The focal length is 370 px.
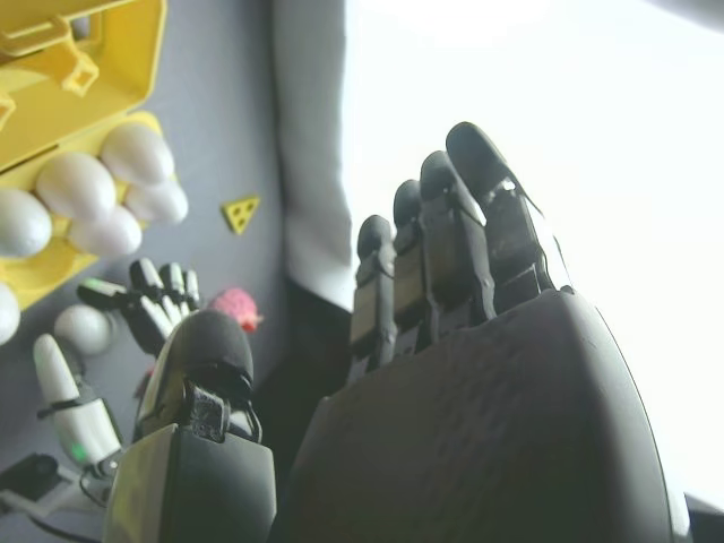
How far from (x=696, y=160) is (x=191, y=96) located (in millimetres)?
411

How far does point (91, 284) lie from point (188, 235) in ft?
0.368

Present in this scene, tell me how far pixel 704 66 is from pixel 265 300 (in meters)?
0.614

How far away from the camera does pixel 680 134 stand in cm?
27.0

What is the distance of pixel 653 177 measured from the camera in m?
0.303

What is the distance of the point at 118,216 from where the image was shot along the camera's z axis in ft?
0.863

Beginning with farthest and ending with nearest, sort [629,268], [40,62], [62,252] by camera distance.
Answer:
1. [629,268]
2. [62,252]
3. [40,62]

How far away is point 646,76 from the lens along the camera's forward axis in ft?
0.836

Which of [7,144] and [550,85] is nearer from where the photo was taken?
[7,144]

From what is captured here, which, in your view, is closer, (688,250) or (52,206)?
(52,206)

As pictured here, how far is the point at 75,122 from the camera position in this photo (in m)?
0.226

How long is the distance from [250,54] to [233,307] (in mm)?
310

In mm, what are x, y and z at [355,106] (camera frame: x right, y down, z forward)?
(-32, -183, 374)

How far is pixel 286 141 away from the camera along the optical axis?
1.476 ft

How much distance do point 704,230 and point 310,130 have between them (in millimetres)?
392

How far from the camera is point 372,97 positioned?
36.1 centimetres

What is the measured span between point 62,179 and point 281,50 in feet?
0.783

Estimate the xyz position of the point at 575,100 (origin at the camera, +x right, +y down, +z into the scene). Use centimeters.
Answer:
(14.7, -14.8, 29.1)

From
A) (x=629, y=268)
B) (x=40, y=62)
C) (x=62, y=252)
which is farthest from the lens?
(x=629, y=268)

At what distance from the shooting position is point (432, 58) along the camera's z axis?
0.313 metres

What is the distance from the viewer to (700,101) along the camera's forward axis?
0.247 meters

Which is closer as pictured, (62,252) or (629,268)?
(62,252)

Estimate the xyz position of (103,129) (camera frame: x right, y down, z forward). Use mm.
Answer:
(-188, -106, 243)
